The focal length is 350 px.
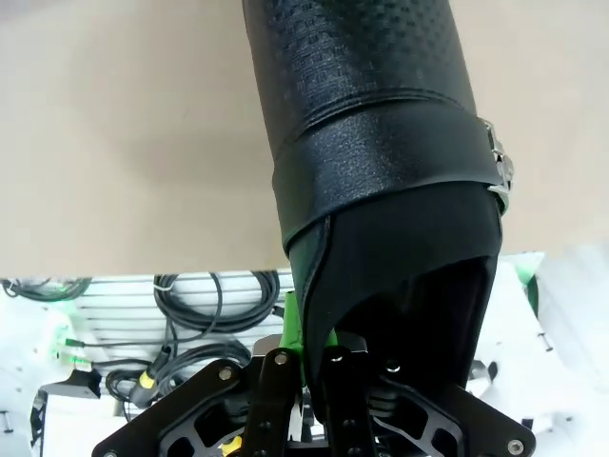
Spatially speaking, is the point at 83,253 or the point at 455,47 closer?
the point at 455,47

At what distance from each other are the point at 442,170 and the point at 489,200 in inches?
0.70

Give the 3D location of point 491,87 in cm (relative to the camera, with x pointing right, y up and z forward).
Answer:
(12.6, 9.6, 18.4)

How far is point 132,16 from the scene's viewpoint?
0.527 ft

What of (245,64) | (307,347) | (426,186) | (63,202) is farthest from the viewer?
(63,202)

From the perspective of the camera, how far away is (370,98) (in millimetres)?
84

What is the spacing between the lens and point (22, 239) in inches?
10.05

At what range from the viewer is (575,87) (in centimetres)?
17.4

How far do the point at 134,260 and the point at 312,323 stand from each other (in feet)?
0.714

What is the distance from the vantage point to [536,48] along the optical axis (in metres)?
0.163

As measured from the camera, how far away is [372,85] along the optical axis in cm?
8.4

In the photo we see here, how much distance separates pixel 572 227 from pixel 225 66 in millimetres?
311

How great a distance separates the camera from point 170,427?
0.256 ft

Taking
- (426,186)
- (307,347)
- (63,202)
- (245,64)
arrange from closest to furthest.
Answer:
(426,186) < (307,347) < (245,64) < (63,202)

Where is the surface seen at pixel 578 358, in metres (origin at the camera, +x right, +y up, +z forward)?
(0.444, -0.191, 0.388)

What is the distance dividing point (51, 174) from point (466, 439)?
29.3 centimetres

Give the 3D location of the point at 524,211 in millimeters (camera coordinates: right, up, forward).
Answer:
(184, 20, 236)

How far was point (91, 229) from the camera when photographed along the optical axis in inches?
9.77

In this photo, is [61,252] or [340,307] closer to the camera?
[340,307]

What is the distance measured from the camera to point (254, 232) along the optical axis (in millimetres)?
249

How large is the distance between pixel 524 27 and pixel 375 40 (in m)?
0.166

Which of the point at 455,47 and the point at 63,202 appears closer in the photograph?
the point at 455,47

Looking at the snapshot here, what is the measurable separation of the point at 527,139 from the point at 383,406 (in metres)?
0.212
